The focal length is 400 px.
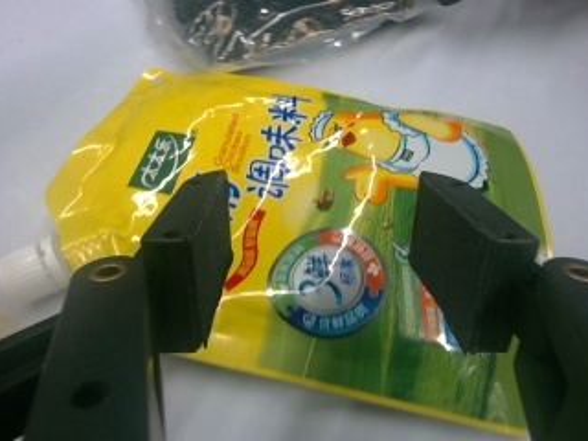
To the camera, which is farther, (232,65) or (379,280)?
(232,65)

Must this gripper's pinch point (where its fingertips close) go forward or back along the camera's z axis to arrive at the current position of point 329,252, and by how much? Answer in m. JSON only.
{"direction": "forward", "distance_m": 0.044}

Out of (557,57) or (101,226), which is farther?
(557,57)

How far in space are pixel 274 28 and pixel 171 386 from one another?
22.1 centimetres

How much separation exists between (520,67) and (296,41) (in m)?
0.143

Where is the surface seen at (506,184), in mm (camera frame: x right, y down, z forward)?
(89, -15, 166)

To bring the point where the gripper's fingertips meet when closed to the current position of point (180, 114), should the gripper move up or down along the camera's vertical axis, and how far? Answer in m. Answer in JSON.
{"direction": "up", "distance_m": 0.047}

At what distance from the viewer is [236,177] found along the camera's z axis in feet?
0.574

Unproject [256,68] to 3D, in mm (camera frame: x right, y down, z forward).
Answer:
(-24, -96, 252)

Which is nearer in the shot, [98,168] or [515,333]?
[515,333]

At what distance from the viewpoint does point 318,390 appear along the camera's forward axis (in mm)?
139

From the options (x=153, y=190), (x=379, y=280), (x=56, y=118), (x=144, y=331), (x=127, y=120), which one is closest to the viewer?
(x=144, y=331)

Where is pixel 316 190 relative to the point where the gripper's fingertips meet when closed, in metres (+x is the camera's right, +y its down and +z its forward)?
(0.004, -0.008, 0.061)

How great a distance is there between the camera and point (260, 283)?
14.8cm

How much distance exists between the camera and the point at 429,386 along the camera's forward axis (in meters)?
0.130

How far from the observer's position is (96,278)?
0.241 feet

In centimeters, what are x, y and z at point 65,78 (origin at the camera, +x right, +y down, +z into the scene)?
(-14.4, -8.9, 25.0)

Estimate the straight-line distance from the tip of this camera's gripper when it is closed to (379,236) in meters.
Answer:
0.053

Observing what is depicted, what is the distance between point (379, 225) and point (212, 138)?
0.283 feet

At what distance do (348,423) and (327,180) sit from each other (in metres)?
0.093

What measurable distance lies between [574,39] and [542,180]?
143 mm

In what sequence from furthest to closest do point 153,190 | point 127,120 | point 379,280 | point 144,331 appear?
point 127,120
point 153,190
point 379,280
point 144,331

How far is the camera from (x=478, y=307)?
0.081m

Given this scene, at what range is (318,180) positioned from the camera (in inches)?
6.74

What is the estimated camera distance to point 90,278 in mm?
73

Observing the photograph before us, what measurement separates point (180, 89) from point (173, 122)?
0.031 m

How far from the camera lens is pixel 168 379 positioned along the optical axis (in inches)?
5.62
